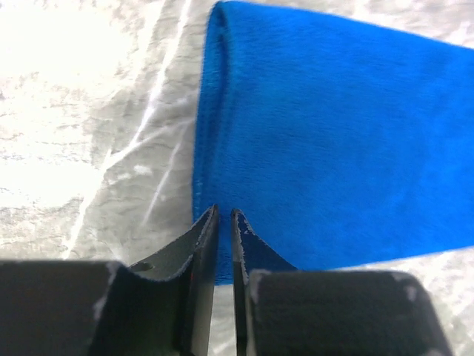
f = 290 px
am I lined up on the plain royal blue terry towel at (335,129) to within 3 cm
no

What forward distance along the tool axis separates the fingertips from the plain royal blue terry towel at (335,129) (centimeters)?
5.2 cm

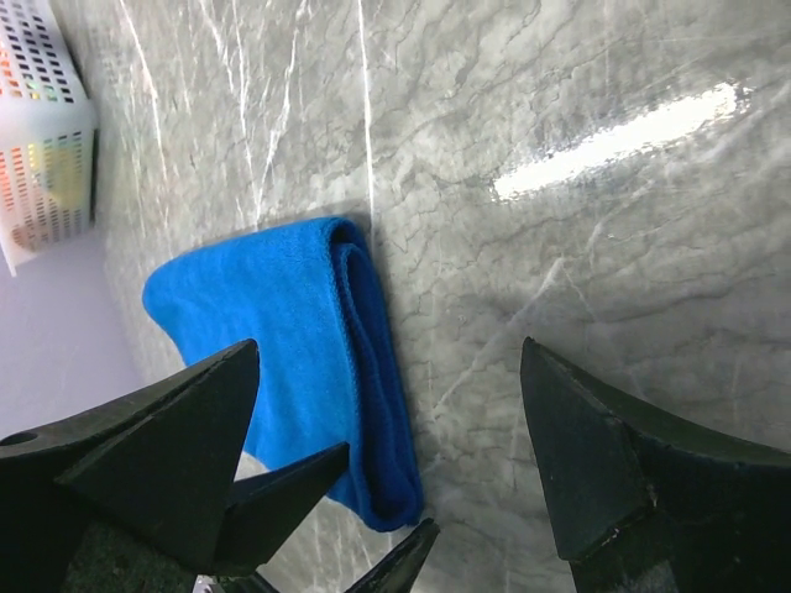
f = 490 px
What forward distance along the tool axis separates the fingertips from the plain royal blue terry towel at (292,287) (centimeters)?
6.5 cm

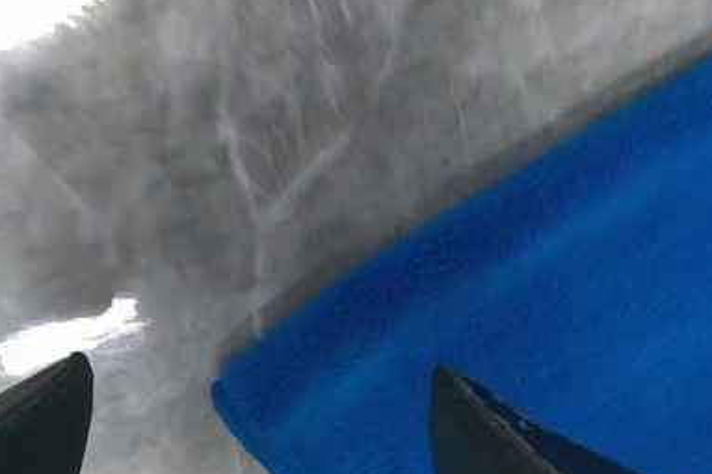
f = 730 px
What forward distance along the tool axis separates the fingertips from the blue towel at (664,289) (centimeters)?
3.7 cm

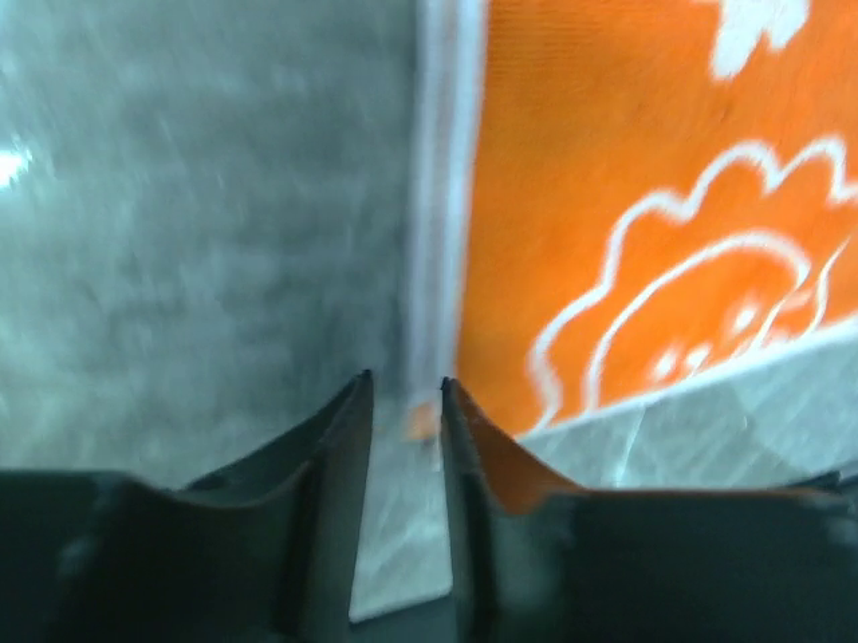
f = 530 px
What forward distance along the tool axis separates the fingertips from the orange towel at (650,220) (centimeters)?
5.1 cm

